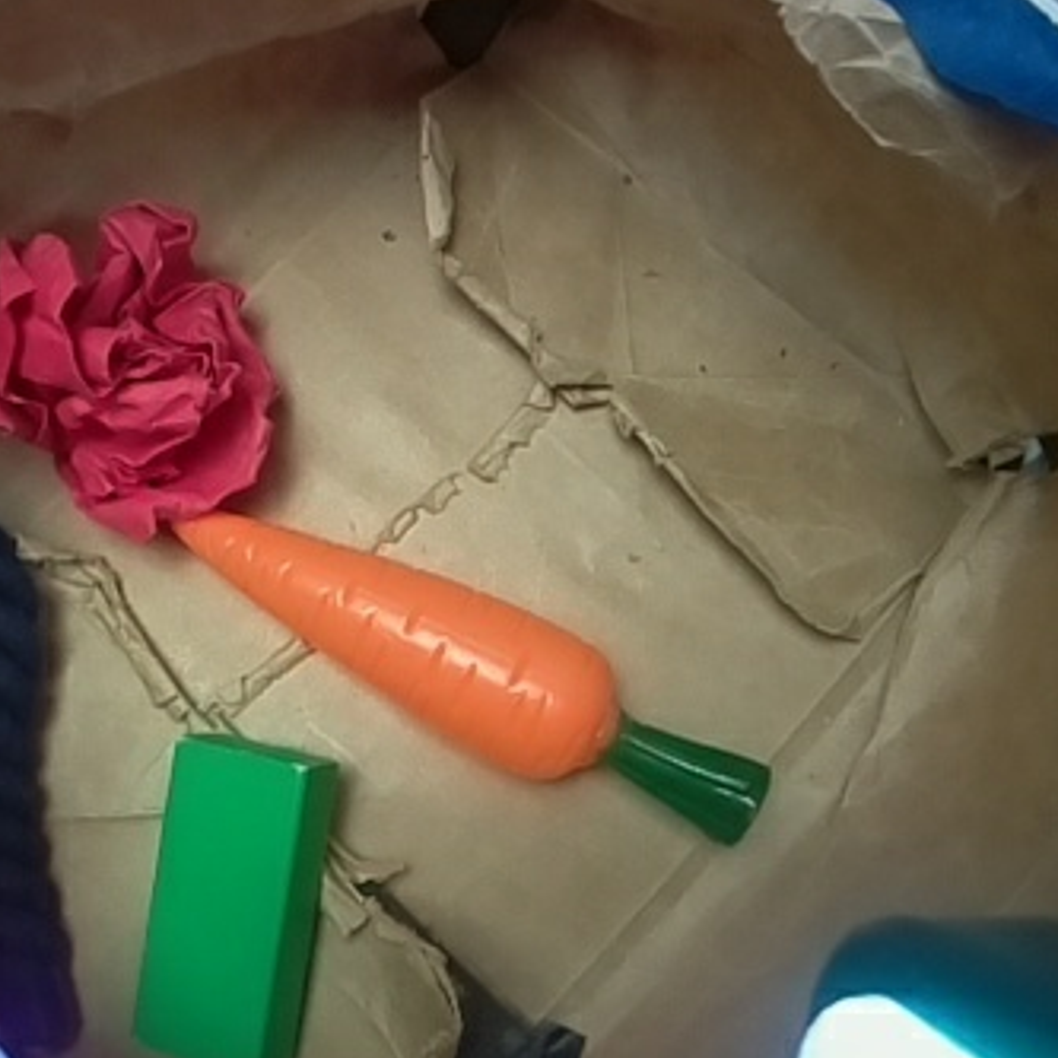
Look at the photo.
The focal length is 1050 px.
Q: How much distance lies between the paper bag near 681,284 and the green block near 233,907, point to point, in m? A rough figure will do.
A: ~0.17 m
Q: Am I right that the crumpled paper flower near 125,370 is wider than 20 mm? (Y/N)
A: Y
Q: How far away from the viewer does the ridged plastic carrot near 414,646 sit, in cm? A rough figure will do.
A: ~20 cm
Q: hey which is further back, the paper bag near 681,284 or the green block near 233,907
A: The paper bag
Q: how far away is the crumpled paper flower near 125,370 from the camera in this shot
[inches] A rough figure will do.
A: ~7 in
